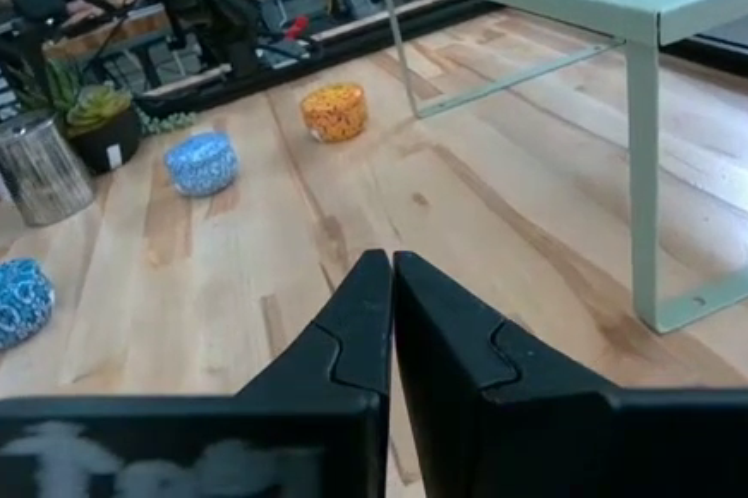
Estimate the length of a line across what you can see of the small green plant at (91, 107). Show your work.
Actual size ~ 6.5 cm
Opposite edges: (68, 120), (123, 92)
Apparent size = sqrt((123 - 68)**2 + (120 - 92)**2) = 62 px
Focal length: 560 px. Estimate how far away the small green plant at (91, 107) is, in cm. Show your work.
Distance = focal length * actual size / apparent size = 560 * 6.5 / 62 = 58.7 cm
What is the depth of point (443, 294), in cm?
8.5
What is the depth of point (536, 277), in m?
0.307
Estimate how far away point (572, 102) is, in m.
0.474
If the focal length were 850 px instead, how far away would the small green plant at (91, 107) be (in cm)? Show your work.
Distance = focal length * actual size / apparent size = 850 * 6.5 / 62 = 89.1 cm
